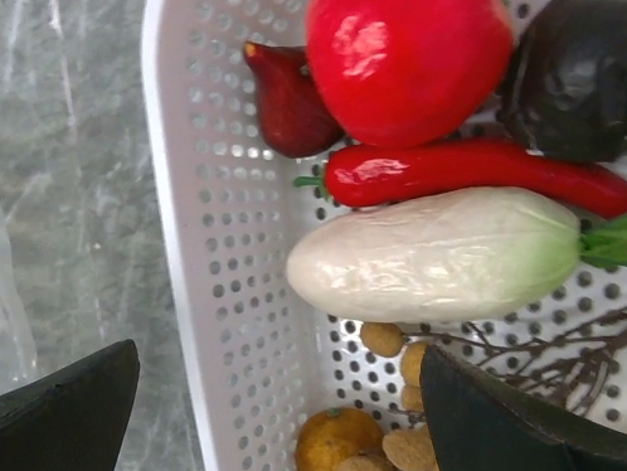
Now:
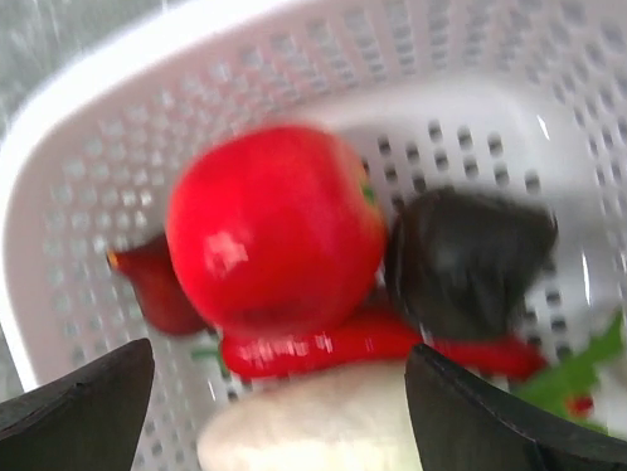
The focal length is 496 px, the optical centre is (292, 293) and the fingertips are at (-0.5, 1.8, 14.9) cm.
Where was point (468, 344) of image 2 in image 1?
[574, 170]
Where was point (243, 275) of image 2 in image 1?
[379, 69]
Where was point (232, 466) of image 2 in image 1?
[318, 271]
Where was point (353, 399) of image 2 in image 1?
[448, 214]
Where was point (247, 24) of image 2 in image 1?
out of view
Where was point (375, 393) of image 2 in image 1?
[473, 208]
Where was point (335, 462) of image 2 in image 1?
[421, 268]
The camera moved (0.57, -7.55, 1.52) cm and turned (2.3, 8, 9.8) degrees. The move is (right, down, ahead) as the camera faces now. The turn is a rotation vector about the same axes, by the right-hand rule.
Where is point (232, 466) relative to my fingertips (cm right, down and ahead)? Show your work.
In image 1: (318, 271)
Lens distortion: small
Without the rotation = (318, 271) rotated by (-2.3, -8, -9.8) degrees = (247, 293)
Shift in y = 293 − 466 = -173 px
Pixels from centre = 293 − 293 = 0 px
Depth = (focal length × move down − pixels from centre × move ahead) ÷ shift = (496 × (-7.55) − 0 × 1.52) ÷ (-173) = (-3744.8 − 0) ÷ (-173) = -3744.8 ÷ (-173) = 21.6 cm
Right of the camera = (x − centre x) × depth ÷ focal length = (232 − 292) × 21.6 ÷ 496 = -2.6 cm
Down from the camera = (y − centre y) × depth ÷ focal length = (466 − 293) × 21.6 ÷ 496 = 7.5 cm
Offset = (right, down, depth) − fingertips = (-2.6, 7.5, 21.6) − (-0.5, 1.8, 14.9) = (-2.1, 5.7, 6.7) cm
Between the fingers? no
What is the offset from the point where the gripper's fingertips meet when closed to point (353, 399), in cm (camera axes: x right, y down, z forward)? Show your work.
In image 1: (448, 214)
Lens distortion: small
Without the rotation = (448, 214) rotated by (-2.3, -8, -9.8) degrees = (361, 218)
Shift in y = 218 − 399 = -181 px
Pixels from centre = 218 − 293 = -75 px
Depth = (focal length × move down − pixels from centre × move ahead) ÷ shift = (496 × (-7.55) − (-75) × 1.52) ÷ (-181) = (-3744.8 − (-114)) ÷ (-181) = -3630.8 ÷ (-181) = 20.1 cm
Right of the camera = (x − centre x) × depth ÷ focal length = (353 − 292) × 20.1 ÷ 496 = 2.5 cm
Down from the camera = (y − centre y) × depth ÷ focal length = (399 − 293) × 20.1 ÷ 496 = 4.3 cm
Offset = (right, down, depth) − fingertips = (2.5, 4.3, 20.1) − (-0.5, 1.8, 14.9) = (3.0, 2.5, 5.2) cm
Between the fingers? no
